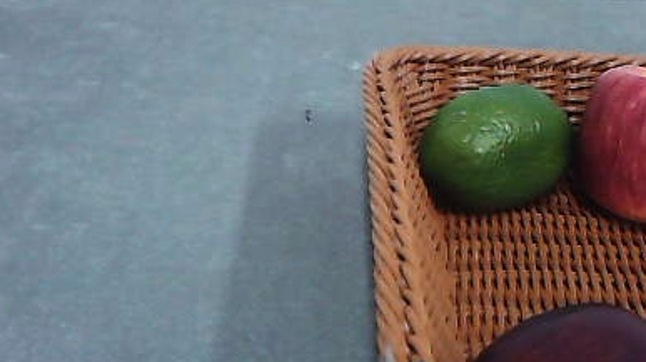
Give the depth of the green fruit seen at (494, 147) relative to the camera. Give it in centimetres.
33.4 centimetres from the camera.

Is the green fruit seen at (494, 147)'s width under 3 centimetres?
No

